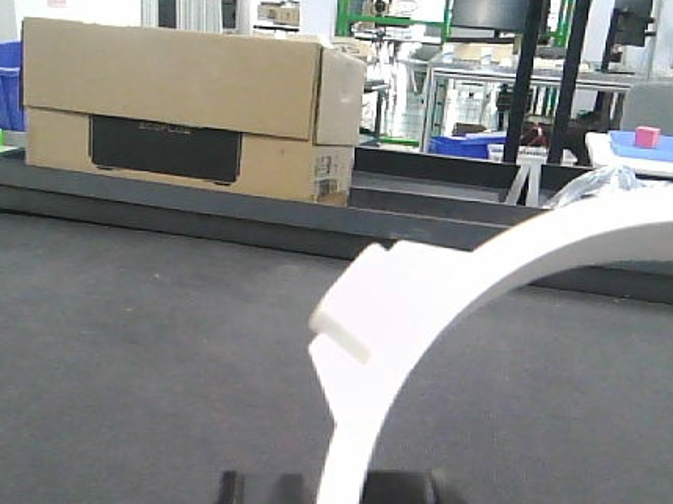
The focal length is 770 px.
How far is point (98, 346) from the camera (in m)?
0.819
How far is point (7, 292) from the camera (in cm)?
93.7
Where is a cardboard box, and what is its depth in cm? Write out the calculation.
Pixel: (154, 104)
Endpoints: (24, 95), (358, 125)
Span in the image = √((358 - 24)² + (125 - 95)²) = 335 px
True span ≈ 50.6 cm
Distance = focal length · true span / span in the image = 770 · 50.6 / 335 = 116.3 cm
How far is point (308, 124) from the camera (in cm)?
107.8
